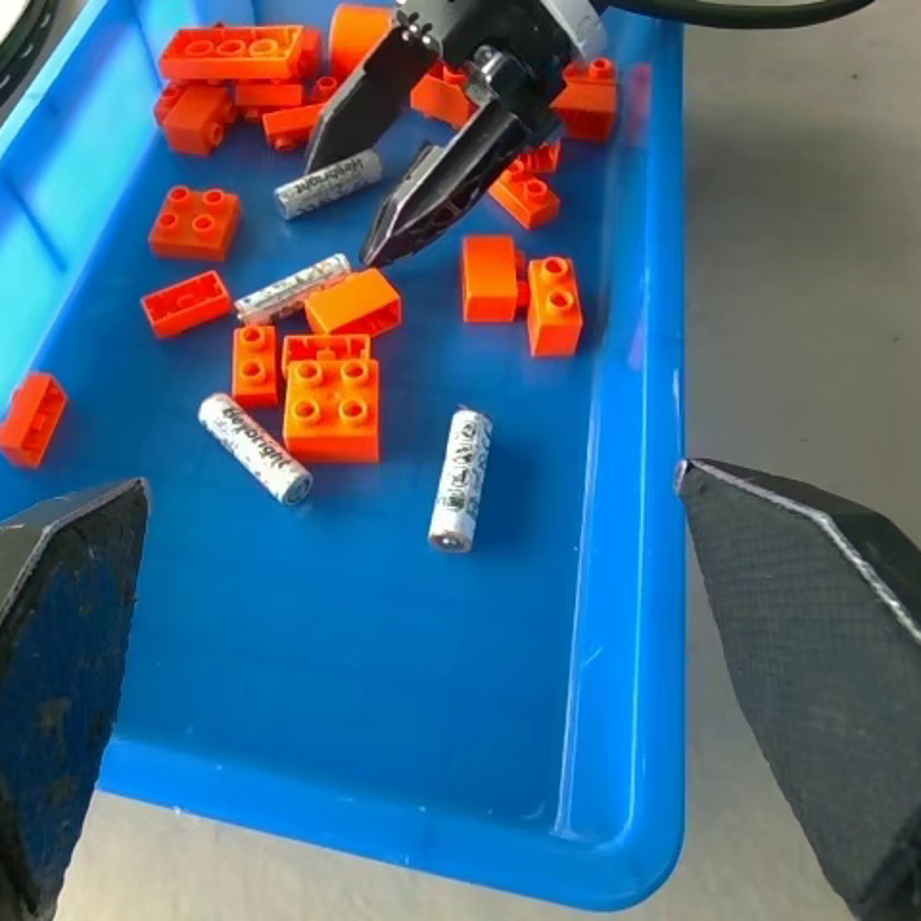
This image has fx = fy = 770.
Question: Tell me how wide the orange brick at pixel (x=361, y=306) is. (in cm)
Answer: 2.0 cm

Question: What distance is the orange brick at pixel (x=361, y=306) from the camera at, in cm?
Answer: 26.7 cm

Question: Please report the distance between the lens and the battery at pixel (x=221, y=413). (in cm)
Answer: 25.2 cm

